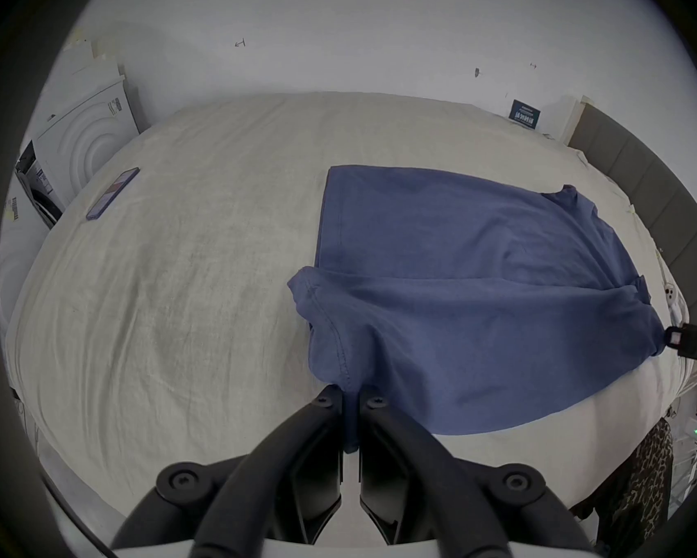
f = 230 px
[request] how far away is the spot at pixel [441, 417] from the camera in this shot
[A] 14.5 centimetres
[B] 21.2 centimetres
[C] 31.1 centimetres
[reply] A
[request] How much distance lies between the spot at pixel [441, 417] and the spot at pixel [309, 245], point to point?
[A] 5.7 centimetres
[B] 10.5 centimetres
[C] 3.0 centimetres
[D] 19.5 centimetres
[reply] D
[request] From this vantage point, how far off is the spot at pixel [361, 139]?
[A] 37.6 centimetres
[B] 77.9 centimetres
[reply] A
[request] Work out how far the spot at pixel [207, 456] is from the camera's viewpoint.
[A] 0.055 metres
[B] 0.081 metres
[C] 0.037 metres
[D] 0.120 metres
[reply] D
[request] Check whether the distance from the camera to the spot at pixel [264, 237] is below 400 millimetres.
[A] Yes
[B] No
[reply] A
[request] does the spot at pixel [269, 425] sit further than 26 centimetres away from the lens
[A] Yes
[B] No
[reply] B
